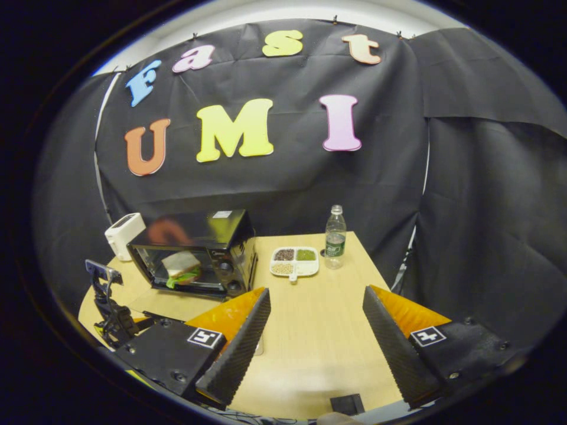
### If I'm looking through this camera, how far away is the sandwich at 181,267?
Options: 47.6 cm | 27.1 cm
47.6 cm

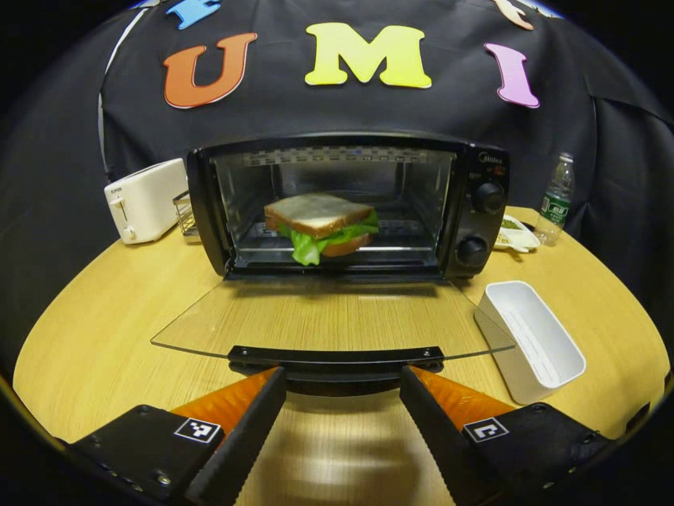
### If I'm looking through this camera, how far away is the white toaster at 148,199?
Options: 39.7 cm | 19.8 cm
39.7 cm

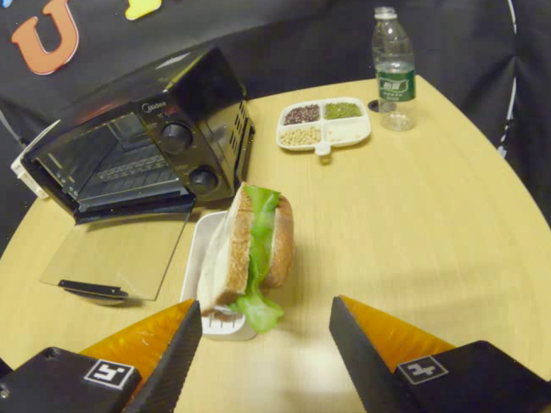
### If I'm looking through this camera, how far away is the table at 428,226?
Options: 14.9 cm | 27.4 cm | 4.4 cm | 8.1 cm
27.4 cm

